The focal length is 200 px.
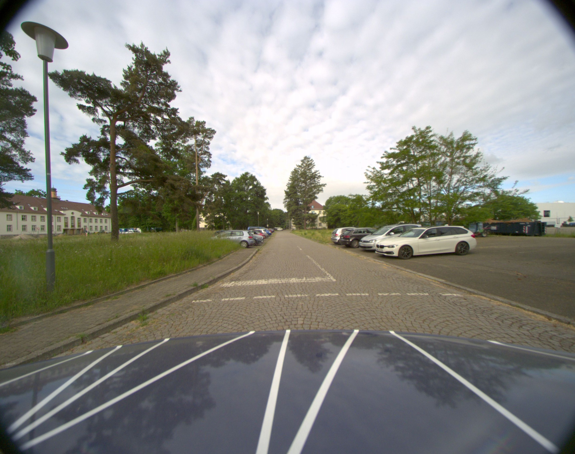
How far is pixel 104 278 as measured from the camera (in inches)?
198

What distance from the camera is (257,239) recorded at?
1868 centimetres

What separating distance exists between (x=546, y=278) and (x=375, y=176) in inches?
602

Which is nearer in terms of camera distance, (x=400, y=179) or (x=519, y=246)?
(x=519, y=246)

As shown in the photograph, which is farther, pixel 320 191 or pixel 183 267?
pixel 320 191

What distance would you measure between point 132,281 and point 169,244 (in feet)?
11.1

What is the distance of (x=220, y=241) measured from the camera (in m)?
11.6

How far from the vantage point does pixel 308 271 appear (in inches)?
299

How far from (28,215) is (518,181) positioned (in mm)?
132306

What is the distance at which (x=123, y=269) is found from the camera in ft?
18.6

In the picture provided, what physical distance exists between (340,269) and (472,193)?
18853 millimetres

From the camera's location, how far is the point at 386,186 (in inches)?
790

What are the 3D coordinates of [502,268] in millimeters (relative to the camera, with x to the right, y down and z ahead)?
(7592, 1406, 7183)

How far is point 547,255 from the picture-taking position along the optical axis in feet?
29.4

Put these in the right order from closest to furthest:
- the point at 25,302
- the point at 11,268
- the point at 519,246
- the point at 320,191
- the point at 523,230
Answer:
the point at 25,302, the point at 11,268, the point at 519,246, the point at 523,230, the point at 320,191

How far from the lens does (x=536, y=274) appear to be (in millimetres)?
6261

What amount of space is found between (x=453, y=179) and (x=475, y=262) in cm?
1776

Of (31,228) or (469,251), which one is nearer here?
(469,251)

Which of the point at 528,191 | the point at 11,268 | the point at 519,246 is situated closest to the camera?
the point at 11,268

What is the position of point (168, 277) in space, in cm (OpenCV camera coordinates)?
(-379, 153, 638)

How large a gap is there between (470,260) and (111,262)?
1362 centimetres

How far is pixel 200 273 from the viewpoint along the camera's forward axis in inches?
296

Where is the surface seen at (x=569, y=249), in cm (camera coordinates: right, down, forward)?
(1424, 102, 1022)
